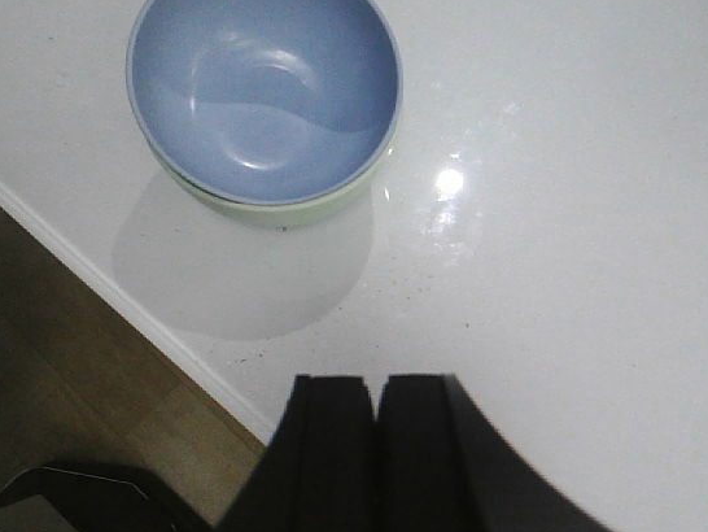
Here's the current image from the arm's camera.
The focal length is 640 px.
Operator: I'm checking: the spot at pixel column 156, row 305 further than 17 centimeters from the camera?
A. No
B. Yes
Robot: B.
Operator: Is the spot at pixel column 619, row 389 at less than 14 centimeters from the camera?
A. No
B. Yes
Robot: A.
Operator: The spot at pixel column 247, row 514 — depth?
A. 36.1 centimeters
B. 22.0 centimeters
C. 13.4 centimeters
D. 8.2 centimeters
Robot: D.
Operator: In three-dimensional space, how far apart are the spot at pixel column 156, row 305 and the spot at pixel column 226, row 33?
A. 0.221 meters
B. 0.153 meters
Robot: B.
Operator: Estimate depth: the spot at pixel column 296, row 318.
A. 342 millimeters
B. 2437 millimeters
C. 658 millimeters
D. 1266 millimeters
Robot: A.
